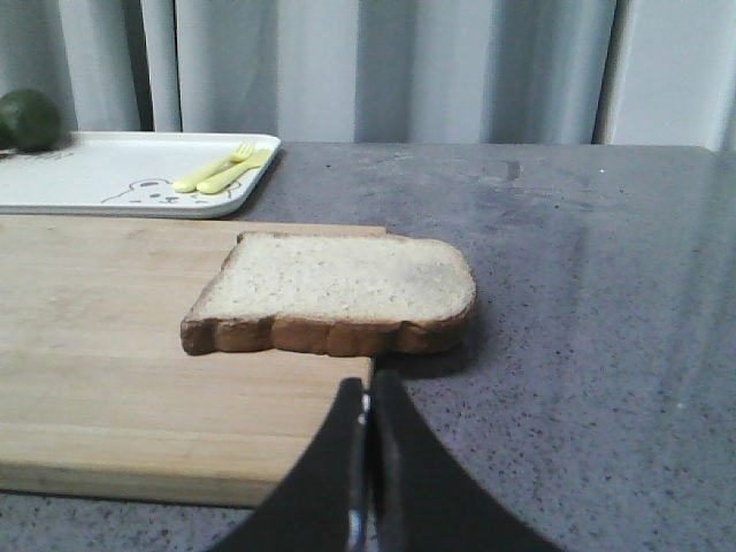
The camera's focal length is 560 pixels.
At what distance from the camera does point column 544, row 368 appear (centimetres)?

roughly 27.7 cm

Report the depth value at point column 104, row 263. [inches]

roughly 13.6 in

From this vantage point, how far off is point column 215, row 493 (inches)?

roughly 7.8 in

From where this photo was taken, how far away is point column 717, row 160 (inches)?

roughly 25.2 in

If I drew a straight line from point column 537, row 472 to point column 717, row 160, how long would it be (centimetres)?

roughly 57.0 cm

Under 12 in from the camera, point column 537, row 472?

yes

